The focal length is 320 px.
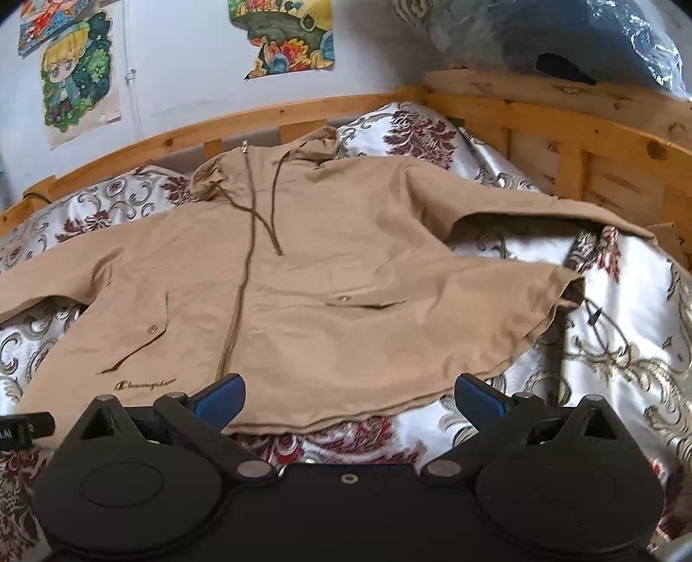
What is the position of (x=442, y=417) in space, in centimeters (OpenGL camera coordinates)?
(6.2, -8.0, -19.9)

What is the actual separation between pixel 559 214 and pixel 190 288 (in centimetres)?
42.0

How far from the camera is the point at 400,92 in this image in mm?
700

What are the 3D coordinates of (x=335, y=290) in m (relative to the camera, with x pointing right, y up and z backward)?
(-0.016, 0.008, -0.343)

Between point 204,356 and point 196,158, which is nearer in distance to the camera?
point 204,356

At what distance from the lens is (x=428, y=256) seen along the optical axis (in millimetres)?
348

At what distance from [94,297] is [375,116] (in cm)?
64.6

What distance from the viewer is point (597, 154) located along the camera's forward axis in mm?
312

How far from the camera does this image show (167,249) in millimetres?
429

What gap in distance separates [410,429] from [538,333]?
118 mm

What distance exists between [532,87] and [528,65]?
2.18 inches

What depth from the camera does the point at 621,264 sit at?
0.191m

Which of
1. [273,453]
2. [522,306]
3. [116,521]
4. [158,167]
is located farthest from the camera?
[158,167]

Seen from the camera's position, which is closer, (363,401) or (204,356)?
(363,401)

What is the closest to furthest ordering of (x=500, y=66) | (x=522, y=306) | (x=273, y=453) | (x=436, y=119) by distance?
(x=273, y=453) < (x=522, y=306) < (x=500, y=66) < (x=436, y=119)

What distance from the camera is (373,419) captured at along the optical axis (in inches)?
8.03

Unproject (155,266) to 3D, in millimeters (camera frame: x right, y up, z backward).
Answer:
(-281, 45, -406)

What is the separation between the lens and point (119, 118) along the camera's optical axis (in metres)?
0.594

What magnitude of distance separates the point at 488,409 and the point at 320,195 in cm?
45.3

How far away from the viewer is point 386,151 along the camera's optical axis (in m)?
0.553

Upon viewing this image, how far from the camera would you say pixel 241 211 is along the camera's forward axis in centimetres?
48.2

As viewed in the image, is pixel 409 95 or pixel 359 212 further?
pixel 409 95

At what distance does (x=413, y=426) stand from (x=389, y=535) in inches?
6.66
